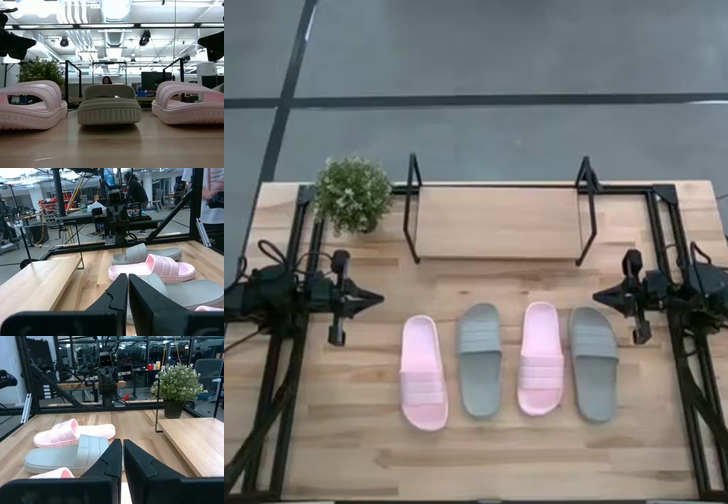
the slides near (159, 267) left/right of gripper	Right
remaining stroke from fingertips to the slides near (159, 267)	33.2 centimeters
